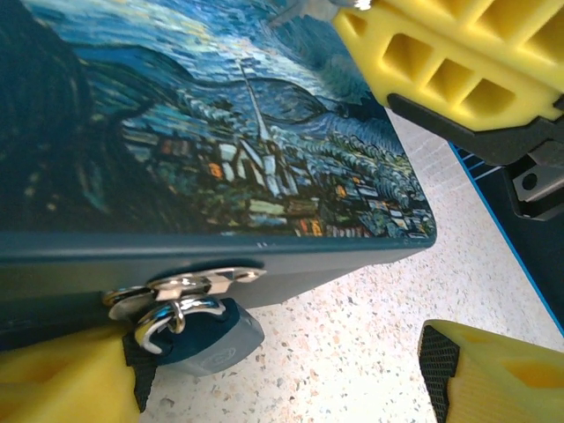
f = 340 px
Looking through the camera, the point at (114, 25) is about 0.06 m away.
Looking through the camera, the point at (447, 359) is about 0.08 m away.
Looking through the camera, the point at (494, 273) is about 0.37 m away.
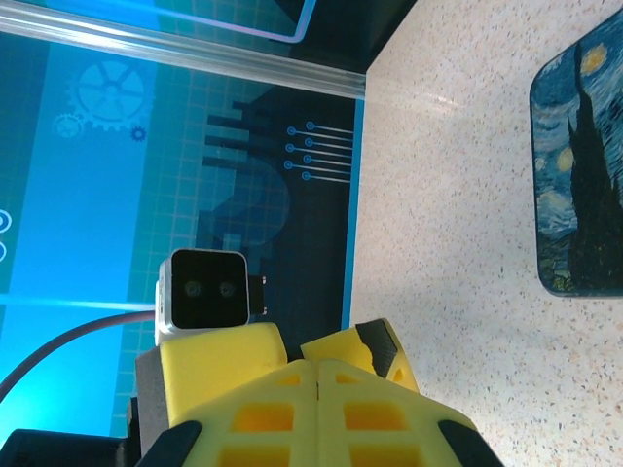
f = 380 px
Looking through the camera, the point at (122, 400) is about 0.67 m away.
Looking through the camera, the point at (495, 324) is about 0.33 m away.
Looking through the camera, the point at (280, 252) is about 0.77 m away.
